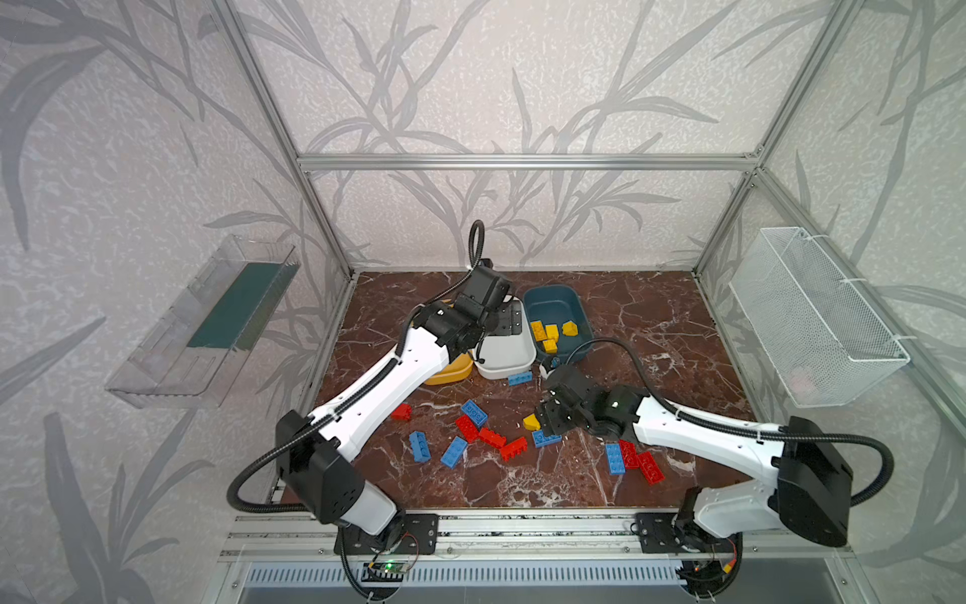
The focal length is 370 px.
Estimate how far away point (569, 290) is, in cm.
109.3
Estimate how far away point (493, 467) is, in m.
0.839
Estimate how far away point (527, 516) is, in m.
0.782
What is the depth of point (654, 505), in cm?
79.0
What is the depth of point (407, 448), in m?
0.862
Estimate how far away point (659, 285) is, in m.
1.191
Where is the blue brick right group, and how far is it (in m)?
(615, 456), 0.839 m
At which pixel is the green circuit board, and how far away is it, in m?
(392, 571), 0.712 m
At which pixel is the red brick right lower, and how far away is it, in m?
(652, 472), 0.813 m
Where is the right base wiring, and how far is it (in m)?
(712, 575), 0.717 m
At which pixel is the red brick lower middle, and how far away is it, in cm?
(513, 450), 83.9 cm
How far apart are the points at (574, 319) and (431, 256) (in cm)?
51.5
